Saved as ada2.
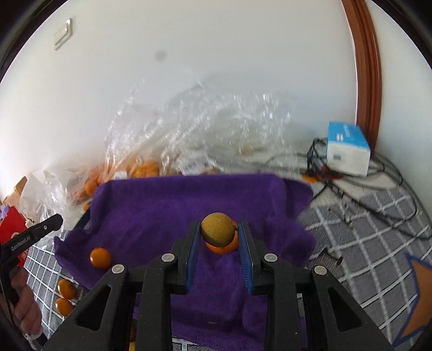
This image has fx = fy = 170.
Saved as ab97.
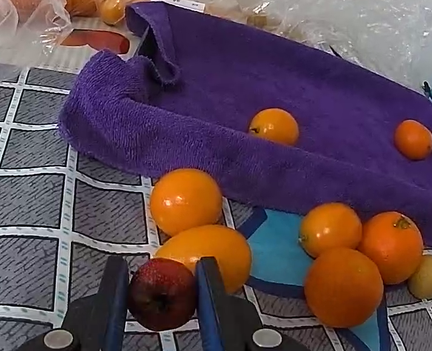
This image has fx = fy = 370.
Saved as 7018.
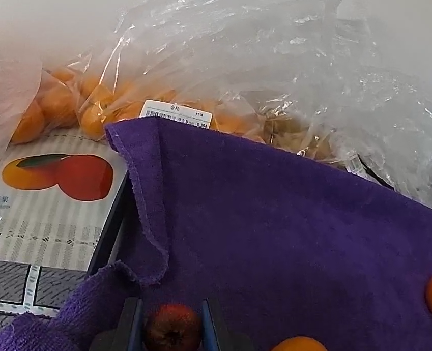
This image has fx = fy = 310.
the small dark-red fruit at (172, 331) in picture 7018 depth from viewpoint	4 inches
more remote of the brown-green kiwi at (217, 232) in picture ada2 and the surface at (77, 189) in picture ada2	the surface at (77, 189) in picture ada2
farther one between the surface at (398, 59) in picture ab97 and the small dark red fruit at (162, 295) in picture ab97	the surface at (398, 59) in picture ab97
